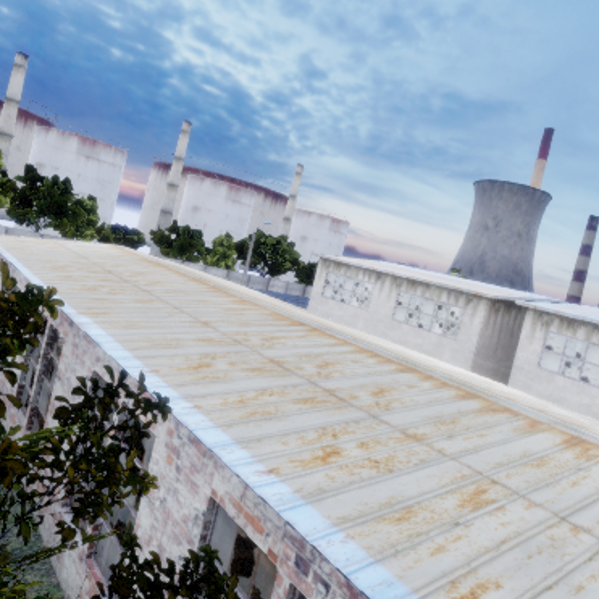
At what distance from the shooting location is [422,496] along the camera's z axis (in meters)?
6.34

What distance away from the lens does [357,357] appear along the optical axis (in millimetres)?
12628

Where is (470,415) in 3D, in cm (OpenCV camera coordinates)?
(323, 219, 943)

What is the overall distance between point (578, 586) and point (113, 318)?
37.6 feet

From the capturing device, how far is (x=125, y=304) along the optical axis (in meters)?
15.3

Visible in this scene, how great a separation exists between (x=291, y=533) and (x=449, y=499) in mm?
1991

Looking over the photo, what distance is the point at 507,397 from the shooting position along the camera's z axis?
11.5 m

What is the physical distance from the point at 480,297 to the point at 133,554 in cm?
2764

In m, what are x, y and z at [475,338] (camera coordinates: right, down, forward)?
(10.44, 2.33, 29.51)

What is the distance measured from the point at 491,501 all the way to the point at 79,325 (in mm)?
9703

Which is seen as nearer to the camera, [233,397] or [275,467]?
[275,467]

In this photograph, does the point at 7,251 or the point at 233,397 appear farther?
the point at 7,251

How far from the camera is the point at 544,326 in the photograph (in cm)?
2618

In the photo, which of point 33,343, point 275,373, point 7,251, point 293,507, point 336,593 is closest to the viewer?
point 33,343

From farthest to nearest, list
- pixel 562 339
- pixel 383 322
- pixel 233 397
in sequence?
1. pixel 383 322
2. pixel 562 339
3. pixel 233 397

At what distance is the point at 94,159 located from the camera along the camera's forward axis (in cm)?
8257

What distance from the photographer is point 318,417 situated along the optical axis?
853 cm

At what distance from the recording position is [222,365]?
10.7 meters

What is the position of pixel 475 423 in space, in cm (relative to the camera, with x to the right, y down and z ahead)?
(318, 224, 904)

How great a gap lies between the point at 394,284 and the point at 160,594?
106 ft

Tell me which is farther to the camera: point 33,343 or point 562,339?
point 562,339

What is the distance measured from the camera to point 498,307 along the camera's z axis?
1182 inches

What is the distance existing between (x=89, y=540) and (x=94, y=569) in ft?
21.8
